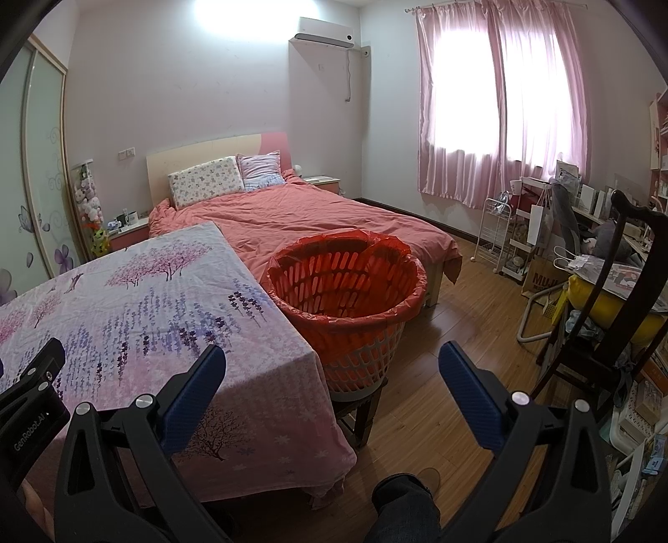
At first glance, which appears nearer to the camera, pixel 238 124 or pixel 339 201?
pixel 339 201

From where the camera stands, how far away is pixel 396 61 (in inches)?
84.80

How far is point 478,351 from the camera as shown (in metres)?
1.092

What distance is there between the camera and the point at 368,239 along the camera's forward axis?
506mm

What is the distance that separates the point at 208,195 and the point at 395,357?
6.191 ft

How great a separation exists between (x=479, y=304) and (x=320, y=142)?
238.7cm

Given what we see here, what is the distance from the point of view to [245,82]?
1922 millimetres

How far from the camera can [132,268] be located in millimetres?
419

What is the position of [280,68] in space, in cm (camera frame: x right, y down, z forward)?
(-56.5, -214.8, 204.7)

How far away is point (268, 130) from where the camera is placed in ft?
7.576

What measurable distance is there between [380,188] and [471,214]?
1.249 metres

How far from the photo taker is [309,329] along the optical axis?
1.026 ft

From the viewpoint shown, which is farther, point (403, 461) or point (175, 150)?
point (175, 150)

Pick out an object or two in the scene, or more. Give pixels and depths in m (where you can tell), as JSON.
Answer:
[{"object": "orange cover", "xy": [317, 217], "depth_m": 1.438}, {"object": "red bag", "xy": [347, 288], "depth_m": 0.565}, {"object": "white rack", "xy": [497, 234], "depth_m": 1.971}, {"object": "chair", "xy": [614, 301]}]

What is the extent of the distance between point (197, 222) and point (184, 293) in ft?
4.541

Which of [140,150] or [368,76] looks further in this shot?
[368,76]

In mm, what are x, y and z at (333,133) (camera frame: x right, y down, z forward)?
(-12, -1650, 2762)

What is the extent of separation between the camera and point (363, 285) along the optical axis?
0.551 m
